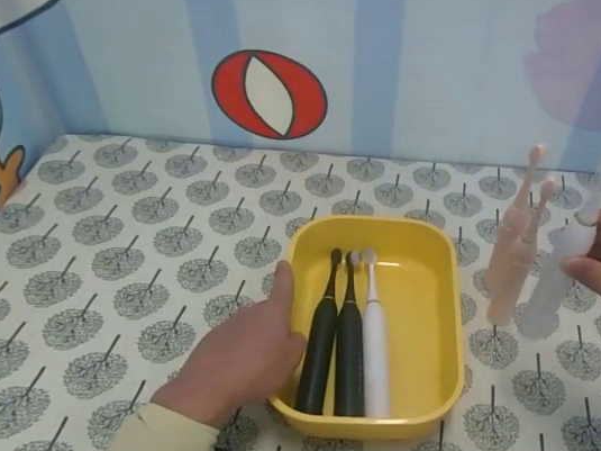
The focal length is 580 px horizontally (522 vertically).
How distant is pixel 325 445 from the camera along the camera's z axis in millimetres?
492

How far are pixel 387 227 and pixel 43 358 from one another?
34.2cm

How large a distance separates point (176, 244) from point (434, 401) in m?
0.333

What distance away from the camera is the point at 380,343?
1.770 feet

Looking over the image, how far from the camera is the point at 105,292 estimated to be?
2.058 ft

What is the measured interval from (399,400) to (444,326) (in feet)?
0.326

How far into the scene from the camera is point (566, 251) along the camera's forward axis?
0.386 m

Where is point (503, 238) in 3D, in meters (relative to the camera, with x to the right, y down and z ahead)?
(0.194, 0.014, 0.533)

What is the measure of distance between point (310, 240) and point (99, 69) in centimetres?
36.8

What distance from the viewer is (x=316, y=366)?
527 mm

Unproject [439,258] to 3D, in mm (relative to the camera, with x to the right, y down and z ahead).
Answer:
(150, 40, 613)

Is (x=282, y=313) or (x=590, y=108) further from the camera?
(x=590, y=108)

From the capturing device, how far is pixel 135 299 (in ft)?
2.025

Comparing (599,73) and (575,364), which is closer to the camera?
(575,364)

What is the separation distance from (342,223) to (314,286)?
78mm

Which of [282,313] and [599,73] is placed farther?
[599,73]

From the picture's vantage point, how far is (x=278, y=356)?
45.6 centimetres

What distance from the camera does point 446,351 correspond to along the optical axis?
536 millimetres

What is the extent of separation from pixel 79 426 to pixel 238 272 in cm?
20.2

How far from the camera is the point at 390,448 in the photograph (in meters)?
0.485

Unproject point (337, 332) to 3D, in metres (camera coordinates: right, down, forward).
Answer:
(0.036, 0.112, 0.552)
